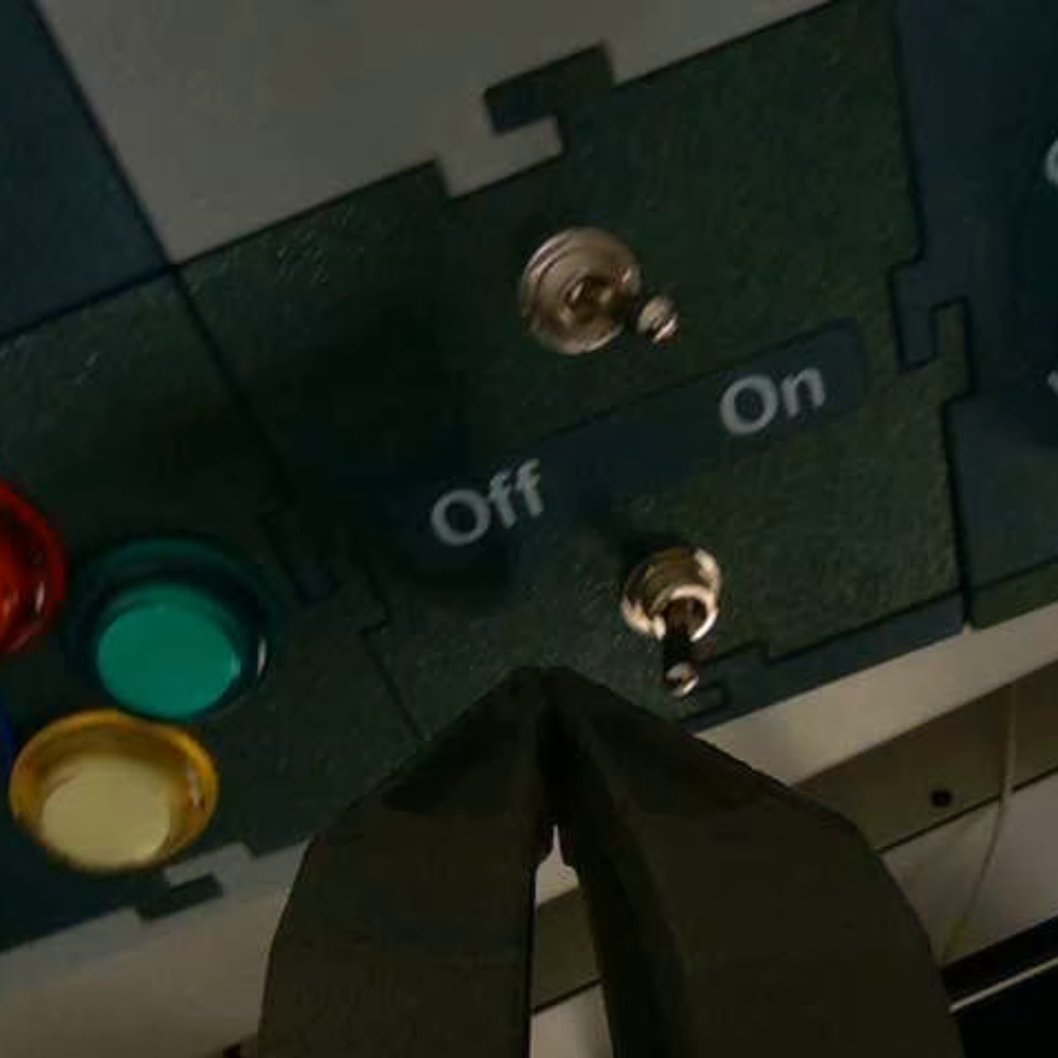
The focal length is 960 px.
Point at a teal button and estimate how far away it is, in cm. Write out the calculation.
Location: (179, 644)
Edges: (118, 595), (224, 701)
Apparent size = sqrt((224 - 118)^2 + (701 - 595)^2) = 150 px
Real size: about 2.3 cm
Depth = focal length * real size / apparent size = 960 * 2.3 / 150 = 14.7 cm
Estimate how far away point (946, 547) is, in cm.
16.5
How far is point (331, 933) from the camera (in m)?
0.07
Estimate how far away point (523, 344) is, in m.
0.14
